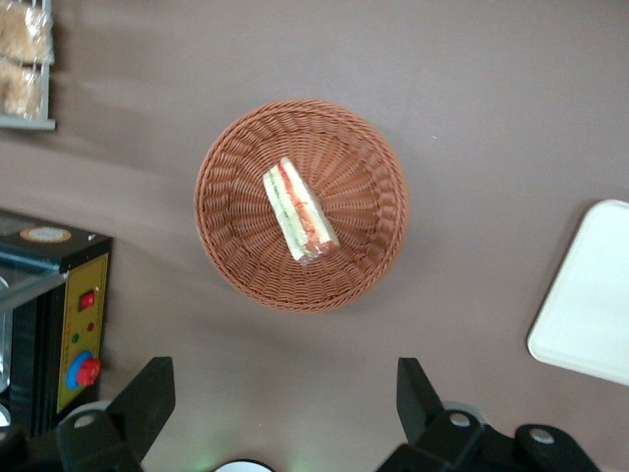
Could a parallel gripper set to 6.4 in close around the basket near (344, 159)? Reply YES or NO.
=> NO
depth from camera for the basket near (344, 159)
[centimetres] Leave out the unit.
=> 54
